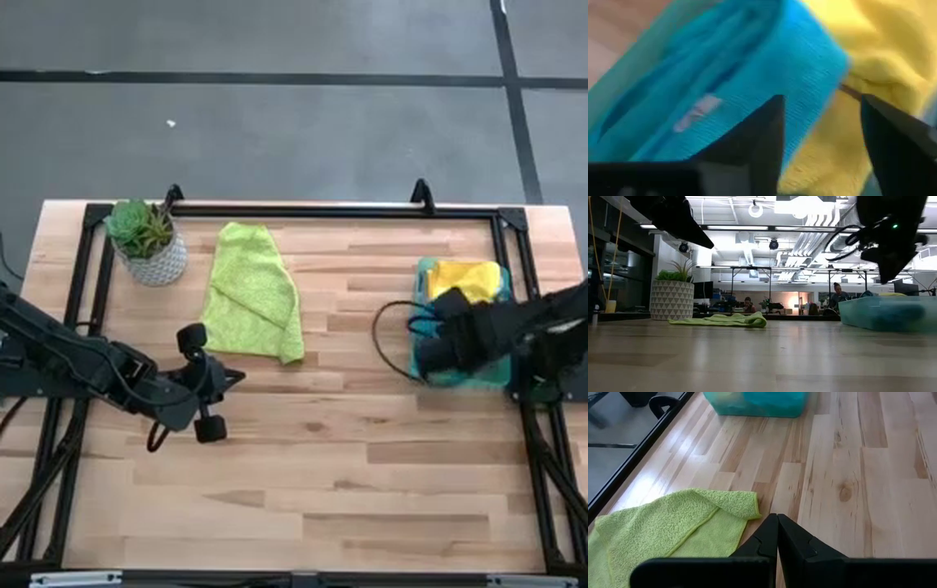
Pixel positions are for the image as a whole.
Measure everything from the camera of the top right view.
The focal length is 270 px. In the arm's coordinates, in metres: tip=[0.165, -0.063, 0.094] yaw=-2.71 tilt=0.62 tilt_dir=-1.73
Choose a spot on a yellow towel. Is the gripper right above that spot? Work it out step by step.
Yellow towel: pixel (894, 17)
Spot straight below the gripper: (794, 104)
Offset right in the picture: about 0.091 m
Offset up in the picture: about 0.065 m
Picture right, in the arm's axes = (cos(yaw), sin(yaw)) = (cos(-2.71), sin(-2.71)) = (-0.908, -0.418)
Picture up, in the arm's axes = (-sin(yaw), cos(yaw)) = (0.418, -0.908)
Move = offset right * picture right + offset up * picture up = 0.091 * (-0.908, -0.418) + 0.065 * (0.418, -0.908) = (-0.055, -0.097) m
Goal = tip + move = (0.165, -0.063) + (-0.055, -0.097) = (0.110, -0.160) m
Distance to move = sqrt((-0.055)^2 + (-0.097)^2) = 0.112 m
Lined up (within 0.02 m)? 0.112 >= 0.02, so no
